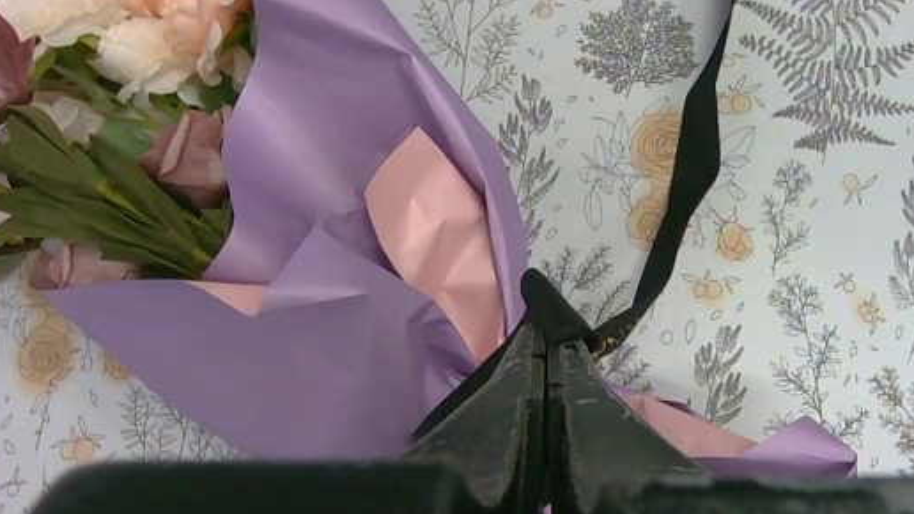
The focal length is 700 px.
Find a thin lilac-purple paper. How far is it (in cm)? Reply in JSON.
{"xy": [346, 357], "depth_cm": 23.2}
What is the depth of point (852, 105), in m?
0.35
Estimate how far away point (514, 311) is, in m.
0.29
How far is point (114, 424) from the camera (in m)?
0.33
